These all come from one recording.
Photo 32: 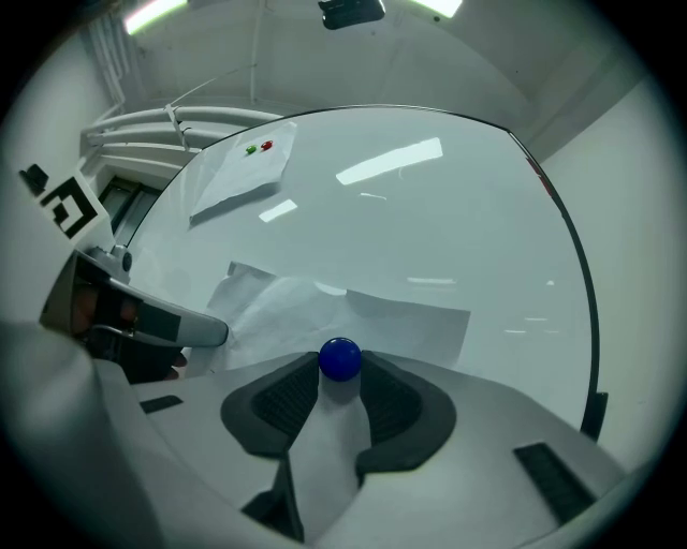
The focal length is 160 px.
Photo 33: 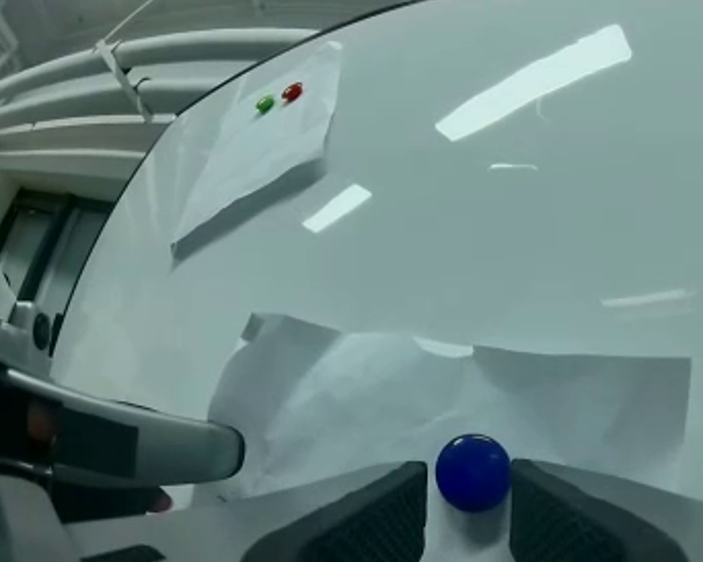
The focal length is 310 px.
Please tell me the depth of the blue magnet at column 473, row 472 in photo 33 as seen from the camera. 96 mm.
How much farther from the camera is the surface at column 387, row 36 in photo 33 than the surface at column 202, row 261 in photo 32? 172 mm.
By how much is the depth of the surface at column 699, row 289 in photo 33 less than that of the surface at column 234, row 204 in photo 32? 141 mm.
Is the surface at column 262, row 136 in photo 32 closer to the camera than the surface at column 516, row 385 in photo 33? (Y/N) N.
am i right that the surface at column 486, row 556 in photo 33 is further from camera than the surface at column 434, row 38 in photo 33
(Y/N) N.
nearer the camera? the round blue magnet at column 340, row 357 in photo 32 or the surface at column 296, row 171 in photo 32 The round blue magnet at column 340, row 357 in photo 32.
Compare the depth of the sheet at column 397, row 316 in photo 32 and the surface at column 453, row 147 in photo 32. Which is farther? The surface at column 453, row 147 in photo 32.
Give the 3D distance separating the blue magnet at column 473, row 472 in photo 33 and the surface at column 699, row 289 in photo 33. 123 mm.
